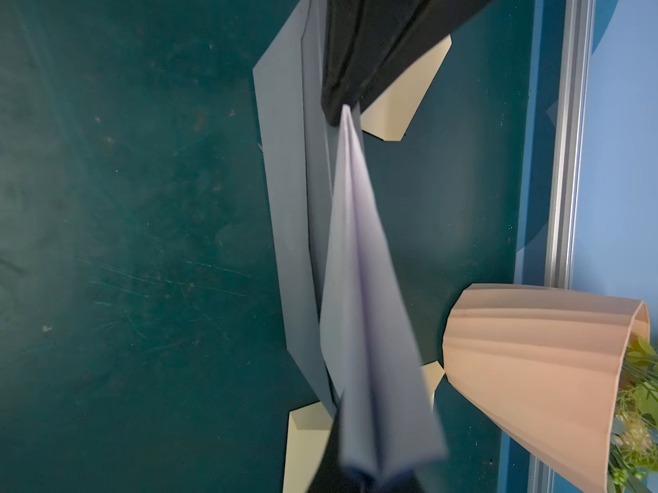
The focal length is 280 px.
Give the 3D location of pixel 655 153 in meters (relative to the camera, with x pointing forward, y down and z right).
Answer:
(0.344, -0.123, 0.464)

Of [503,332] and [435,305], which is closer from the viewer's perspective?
[503,332]

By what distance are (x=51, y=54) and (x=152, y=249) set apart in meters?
0.113

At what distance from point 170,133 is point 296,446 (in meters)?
0.275

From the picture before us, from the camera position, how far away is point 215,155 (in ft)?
0.694

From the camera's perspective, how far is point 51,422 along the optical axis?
184mm

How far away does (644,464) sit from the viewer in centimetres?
25.8

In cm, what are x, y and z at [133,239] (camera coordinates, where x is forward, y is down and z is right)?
(19.3, -0.5, -12.6)

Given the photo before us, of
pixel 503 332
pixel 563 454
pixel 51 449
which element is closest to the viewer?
pixel 51 449

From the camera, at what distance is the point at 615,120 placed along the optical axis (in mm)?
378

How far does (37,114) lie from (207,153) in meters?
0.085

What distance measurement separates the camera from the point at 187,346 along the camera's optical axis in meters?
0.218

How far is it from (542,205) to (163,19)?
54.8 cm

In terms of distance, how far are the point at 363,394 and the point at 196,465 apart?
221mm

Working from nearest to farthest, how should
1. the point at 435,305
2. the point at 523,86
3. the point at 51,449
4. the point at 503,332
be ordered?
the point at 51,449
the point at 503,332
the point at 435,305
the point at 523,86

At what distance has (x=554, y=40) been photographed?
412 millimetres

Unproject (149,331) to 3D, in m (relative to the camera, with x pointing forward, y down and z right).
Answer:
(0.204, 0.054, -0.121)

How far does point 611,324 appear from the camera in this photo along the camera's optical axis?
9.63 inches

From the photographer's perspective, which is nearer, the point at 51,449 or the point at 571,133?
the point at 51,449

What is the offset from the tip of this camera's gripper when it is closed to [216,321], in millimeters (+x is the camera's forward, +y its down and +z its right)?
(129, 8, -95)

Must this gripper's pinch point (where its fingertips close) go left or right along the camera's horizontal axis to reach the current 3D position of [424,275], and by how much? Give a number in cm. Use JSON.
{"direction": "right", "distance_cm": 11.8}

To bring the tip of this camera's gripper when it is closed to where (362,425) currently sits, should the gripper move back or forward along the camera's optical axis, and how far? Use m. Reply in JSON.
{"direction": "back", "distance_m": 0.022}

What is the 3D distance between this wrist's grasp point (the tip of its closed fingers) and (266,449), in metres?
0.215

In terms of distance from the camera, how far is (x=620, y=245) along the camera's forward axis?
37.1 cm

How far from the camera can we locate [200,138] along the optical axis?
0.673ft

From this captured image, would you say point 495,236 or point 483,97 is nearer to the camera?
point 483,97

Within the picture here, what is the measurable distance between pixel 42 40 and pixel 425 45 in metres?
0.209
